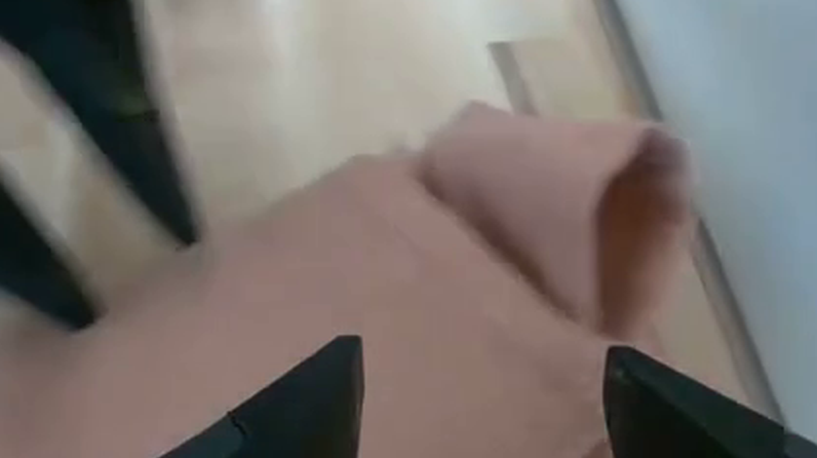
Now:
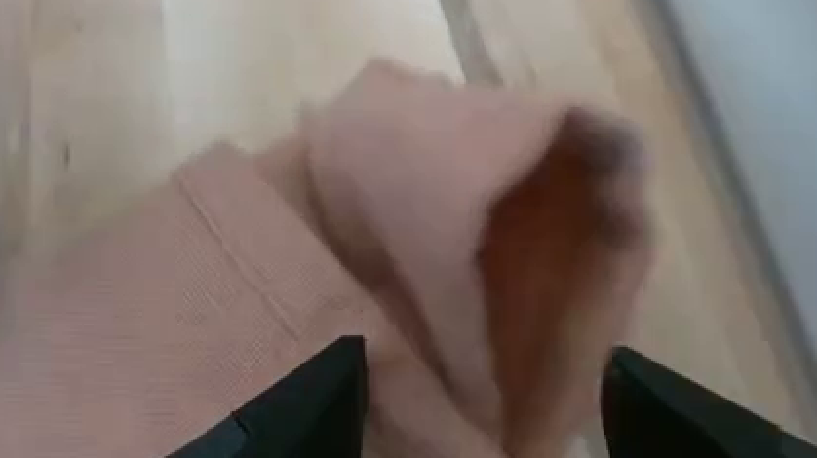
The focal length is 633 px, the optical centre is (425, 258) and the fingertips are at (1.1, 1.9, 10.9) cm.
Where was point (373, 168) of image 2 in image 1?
[493, 172]
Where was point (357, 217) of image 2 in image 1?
[478, 205]
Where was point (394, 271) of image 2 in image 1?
[516, 239]
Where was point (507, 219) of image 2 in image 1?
[606, 202]
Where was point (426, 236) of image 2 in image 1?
[545, 215]
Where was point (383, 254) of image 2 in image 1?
[506, 227]
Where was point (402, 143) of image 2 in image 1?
[522, 151]
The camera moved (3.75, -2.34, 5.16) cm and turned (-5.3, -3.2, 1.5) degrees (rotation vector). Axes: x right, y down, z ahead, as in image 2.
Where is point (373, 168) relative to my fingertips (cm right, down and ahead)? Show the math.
In image 1: (493, 172)
Lens distortion: small
Without the rotation = (493, 172) rotated by (5.3, 3.2, -1.5) degrees = (527, 108)
Parallax in x = 527 - 373 = 154 px
Pixels from centre = 527 - 425 = 102 px
Depth = (focal length × move right - pixels from centre × move ahead) / parallax = (633 × 3.75 - 102 × 5.16) / 154 = (2373.75 - 526.32) / 154 = 1847.43 / 154 = 12.0 cm
Right of the camera = (x - centre x) × depth / focal length = (373 - 425) × 12.0 / 633 = -1.0 cm
Down from the camera = (y - centre y) × depth / focal length = (168 - 258) × 12.0 / 633 = -1.7 cm
From the fingertips = (right, down, depth) - fingertips = (-1.0, -1.7, 12.0) - (1.1, 1.9, 10.9) = (-2.1, -3.6, 1.1) cm
Is that point where the fingertips would close? no
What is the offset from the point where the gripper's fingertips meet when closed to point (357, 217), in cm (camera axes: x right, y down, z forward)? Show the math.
In image 1: (478, 205)
Lens distortion: small
Without the rotation = (478, 205) rotated by (5.3, 3.2, -1.5) degrees = (512, 143)
Parallax in x = 512 - 357 = 155 px
Pixels from centre = 512 - 425 = 87 px
Depth = (focal length × move right - pixels from centre × move ahead) / parallax = (633 × 3.75 - 87 × 5.16) / 155 = (2373.75 - 448.92) / 155 = 1924.83 / 155 = 12.4 cm
Right of the camera = (x - centre x) × depth / focal length = (357 - 425) × 12.4 / 633 = -1.3 cm
Down from the camera = (y - centre y) × depth / focal length = (217 - 258) × 12.4 / 633 = -0.8 cm
From the fingertips = (right, down, depth) - fingertips = (-1.3, -0.8, 12.4) - (1.1, 1.9, 10.9) = (-2.4, -2.7, 1.5) cm
Is that point where the fingertips would close? no
